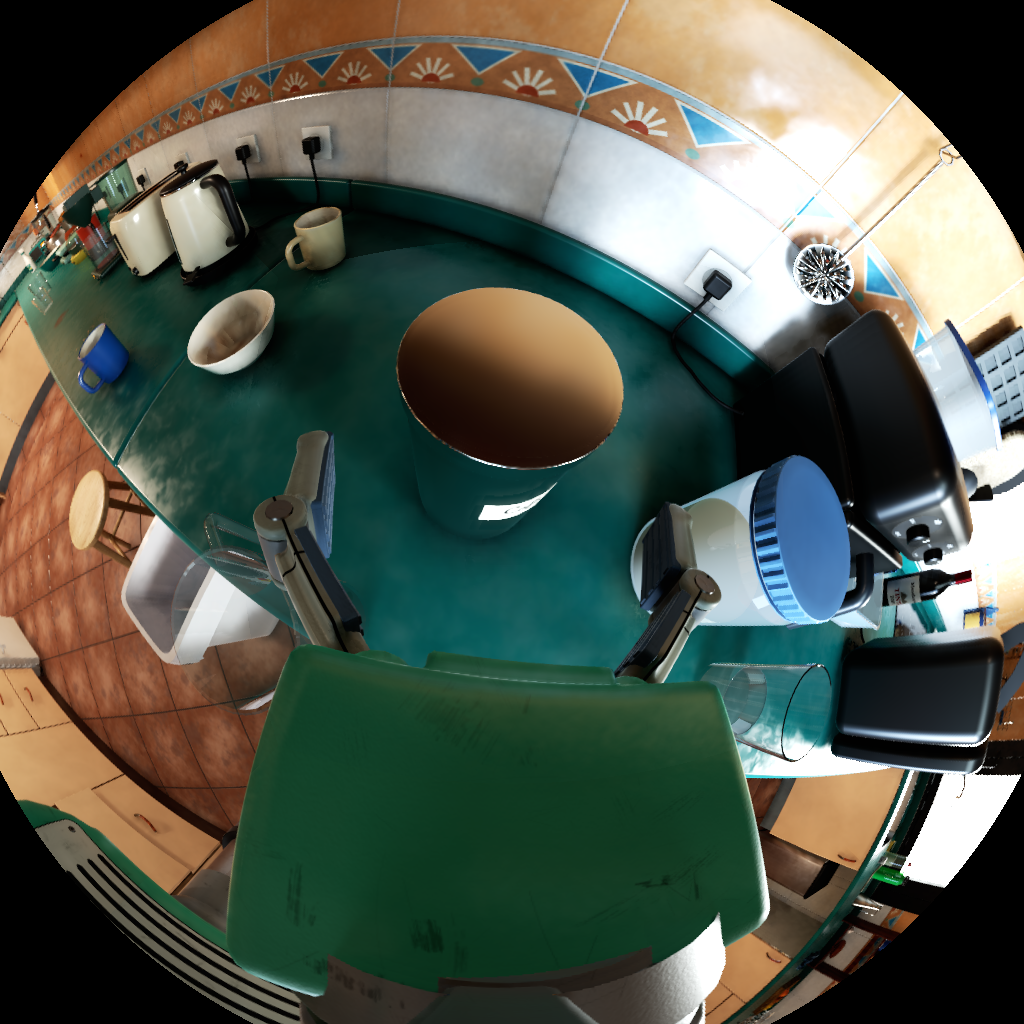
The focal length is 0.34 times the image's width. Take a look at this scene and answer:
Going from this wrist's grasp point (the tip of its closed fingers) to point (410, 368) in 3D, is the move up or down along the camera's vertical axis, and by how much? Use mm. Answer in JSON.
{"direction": "up", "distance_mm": 66}

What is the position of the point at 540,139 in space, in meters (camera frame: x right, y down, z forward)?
(0.041, -0.541, 0.290)

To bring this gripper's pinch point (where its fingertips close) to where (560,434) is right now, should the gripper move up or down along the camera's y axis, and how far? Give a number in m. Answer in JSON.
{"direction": "up", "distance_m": 0.031}

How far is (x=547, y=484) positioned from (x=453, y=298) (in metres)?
0.131

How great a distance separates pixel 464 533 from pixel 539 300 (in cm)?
22.0

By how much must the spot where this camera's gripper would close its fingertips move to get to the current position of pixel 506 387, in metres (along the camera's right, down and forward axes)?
(0.001, -0.056, 0.044)

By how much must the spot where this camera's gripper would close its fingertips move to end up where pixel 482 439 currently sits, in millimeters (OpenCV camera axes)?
(-10, -26, 34)

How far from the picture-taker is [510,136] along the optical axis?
0.295 meters

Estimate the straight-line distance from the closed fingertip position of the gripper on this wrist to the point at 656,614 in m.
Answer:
0.070

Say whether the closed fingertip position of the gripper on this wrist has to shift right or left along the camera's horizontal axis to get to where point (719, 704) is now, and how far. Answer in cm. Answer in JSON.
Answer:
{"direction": "right", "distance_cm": 3.9}

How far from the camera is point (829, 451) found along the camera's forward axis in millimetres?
285

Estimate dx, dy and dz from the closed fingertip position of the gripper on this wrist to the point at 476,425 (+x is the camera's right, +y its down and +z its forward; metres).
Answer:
(-0.013, -0.033, 0.035)

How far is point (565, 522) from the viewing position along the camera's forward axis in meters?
0.384

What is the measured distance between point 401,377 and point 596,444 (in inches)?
4.17

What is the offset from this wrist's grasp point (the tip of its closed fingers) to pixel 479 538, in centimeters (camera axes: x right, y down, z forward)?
(-3.0, 3.5, 22.8)

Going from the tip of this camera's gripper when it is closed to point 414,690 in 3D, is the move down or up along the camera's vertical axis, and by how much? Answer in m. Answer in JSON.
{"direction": "down", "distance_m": 0.031}

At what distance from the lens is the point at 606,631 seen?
362 mm

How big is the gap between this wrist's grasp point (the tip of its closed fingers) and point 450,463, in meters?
0.065

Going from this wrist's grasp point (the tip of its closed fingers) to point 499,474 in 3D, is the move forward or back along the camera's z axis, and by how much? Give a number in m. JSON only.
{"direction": "forward", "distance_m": 0.042}

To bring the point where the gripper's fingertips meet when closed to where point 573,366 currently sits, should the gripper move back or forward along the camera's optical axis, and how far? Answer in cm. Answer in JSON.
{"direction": "forward", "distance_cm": 5.7}
